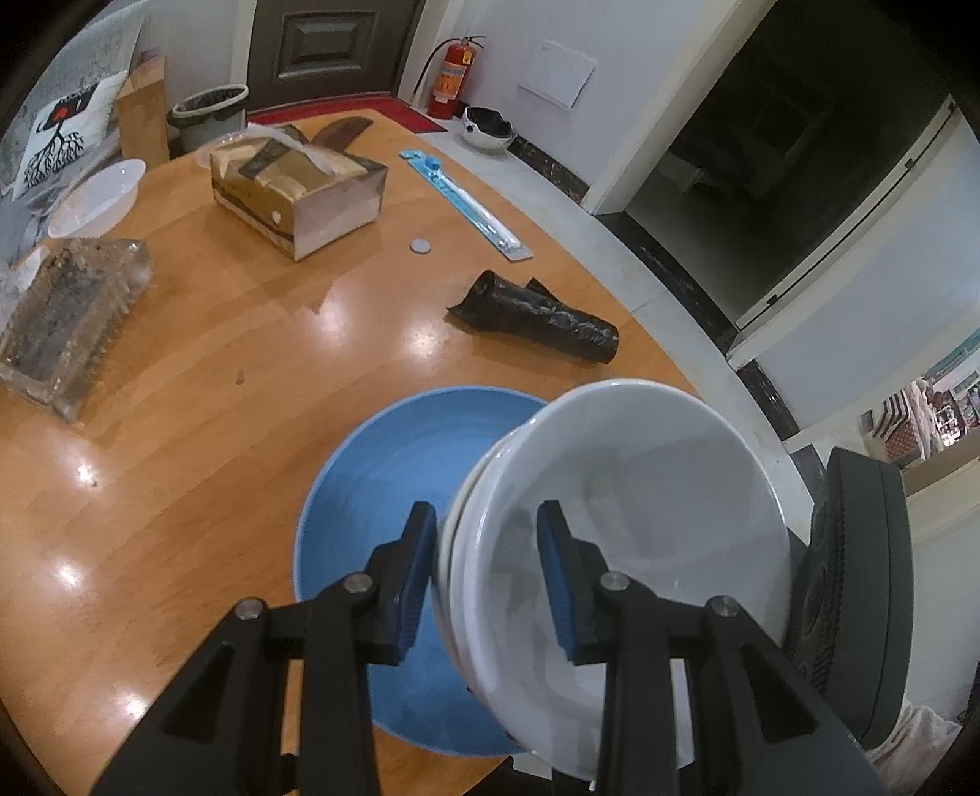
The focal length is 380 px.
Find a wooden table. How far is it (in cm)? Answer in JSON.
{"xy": [184, 429], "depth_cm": 18.3}
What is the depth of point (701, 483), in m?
0.142
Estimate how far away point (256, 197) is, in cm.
22.3
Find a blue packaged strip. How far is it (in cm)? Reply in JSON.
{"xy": [466, 202], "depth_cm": 36.6}
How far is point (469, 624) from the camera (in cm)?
7.5
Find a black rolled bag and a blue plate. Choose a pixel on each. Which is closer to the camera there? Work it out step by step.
Black rolled bag: pixel (539, 319), depth ≈ 27.8 cm
Blue plate: pixel (392, 466), depth ≈ 19.9 cm
Depths: 19.9 < 27.8
Closer to the camera: blue plate
